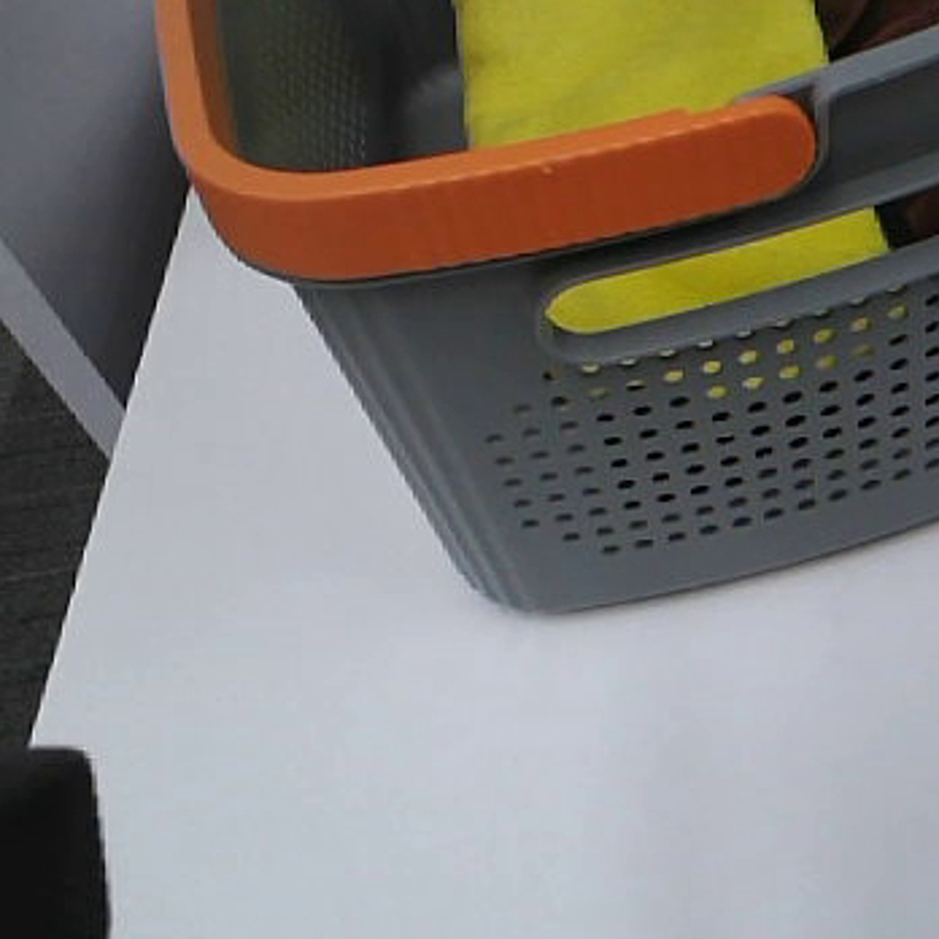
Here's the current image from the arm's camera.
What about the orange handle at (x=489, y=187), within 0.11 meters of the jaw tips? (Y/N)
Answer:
N
